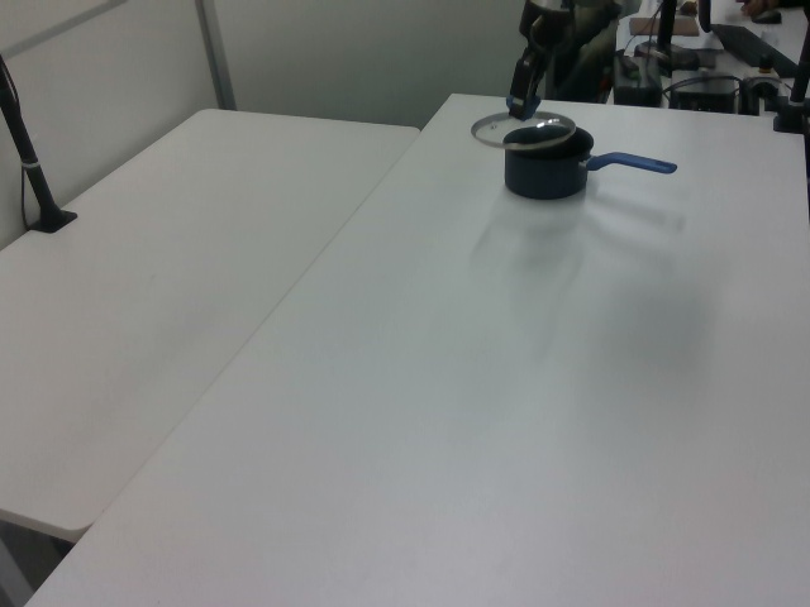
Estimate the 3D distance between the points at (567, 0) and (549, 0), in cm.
2.5
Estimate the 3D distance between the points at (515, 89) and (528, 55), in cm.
5.3
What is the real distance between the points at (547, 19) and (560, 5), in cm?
2.8
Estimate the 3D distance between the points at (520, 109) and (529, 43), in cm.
10.5
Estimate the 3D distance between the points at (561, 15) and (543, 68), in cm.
11.3
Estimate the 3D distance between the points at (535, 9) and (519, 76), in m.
0.096
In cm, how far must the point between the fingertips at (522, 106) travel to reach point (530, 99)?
3.1
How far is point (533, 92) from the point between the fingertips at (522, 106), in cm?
3.4
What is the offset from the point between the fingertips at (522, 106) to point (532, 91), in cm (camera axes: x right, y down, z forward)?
1.8, -2.8, 1.0
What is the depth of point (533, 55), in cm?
116.0
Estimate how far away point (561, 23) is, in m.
1.127
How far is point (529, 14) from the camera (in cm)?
113.1
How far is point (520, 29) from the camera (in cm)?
115.7
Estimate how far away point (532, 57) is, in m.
1.156
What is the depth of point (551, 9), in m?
1.116
